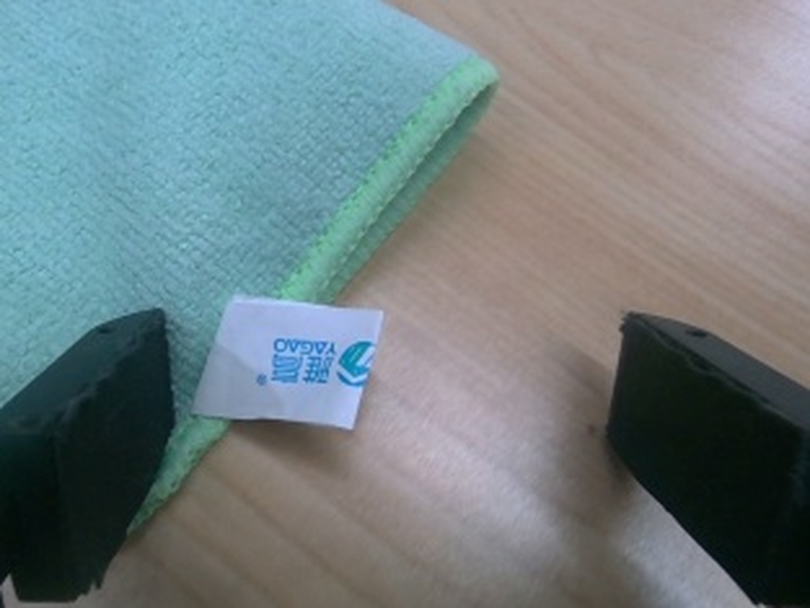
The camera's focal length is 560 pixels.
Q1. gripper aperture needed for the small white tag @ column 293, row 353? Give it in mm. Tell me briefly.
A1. I'd put it at 25 millimetres.

